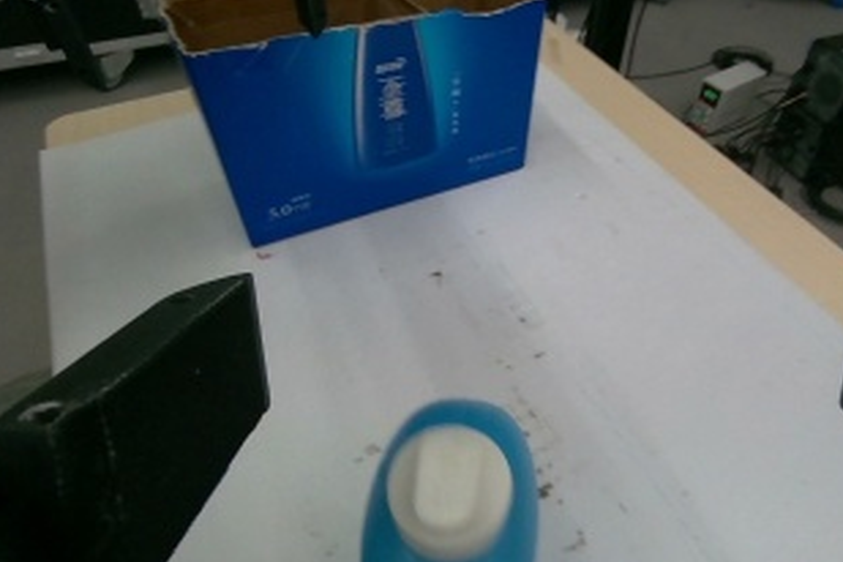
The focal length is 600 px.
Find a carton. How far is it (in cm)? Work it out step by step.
Position in the image: (358, 105)
Opposite edges: (207, 122), (539, 22)
Size in the image = √((539 - 207)² + (122 - 22)²) = 347 px
Physical size ≈ 24.3 cm
Distance from the camera = focal length · physical size / size in the image = 600 · 24.3 / 347 = 42.0 cm
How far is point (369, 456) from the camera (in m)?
0.35
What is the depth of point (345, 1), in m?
0.46
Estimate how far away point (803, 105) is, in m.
1.53
